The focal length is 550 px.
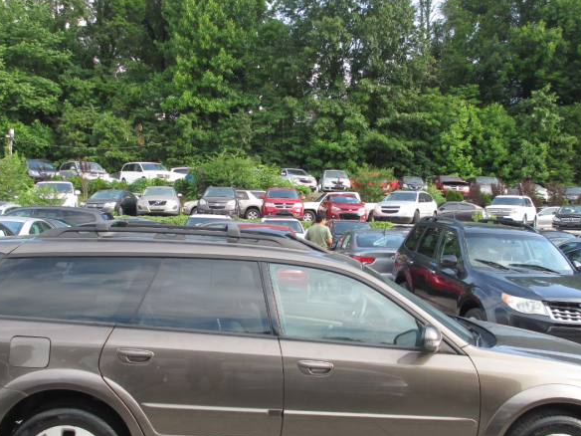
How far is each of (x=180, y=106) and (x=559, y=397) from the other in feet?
131

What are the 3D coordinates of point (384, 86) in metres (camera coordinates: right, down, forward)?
(6.79, -9.55, 40.53)

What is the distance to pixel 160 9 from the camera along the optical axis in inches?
1903

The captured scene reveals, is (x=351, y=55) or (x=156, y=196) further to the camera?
(x=351, y=55)

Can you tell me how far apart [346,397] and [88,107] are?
4446 cm

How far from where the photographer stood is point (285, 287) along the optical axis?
3.50m

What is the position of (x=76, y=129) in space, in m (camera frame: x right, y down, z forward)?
(-16.45, -6.75, 42.04)

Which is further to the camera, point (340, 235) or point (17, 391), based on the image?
point (340, 235)

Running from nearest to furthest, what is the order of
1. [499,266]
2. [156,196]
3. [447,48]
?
1. [499,266]
2. [156,196]
3. [447,48]

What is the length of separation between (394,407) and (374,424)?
0.16 metres

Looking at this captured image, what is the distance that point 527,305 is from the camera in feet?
21.6

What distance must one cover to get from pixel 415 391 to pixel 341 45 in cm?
3936

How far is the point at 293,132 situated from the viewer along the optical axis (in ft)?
139

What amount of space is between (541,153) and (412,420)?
42156 millimetres

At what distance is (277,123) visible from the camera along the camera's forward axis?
140 feet

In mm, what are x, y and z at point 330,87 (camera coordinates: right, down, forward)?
(2990, -9771, 41660)

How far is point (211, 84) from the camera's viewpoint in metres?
41.0

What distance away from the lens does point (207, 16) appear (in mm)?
40787

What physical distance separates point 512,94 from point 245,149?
2422 cm

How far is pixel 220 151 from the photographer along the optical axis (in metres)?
41.0

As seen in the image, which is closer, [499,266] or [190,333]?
[190,333]

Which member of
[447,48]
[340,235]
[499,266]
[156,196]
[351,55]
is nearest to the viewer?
[499,266]

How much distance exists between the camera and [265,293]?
3.45 metres
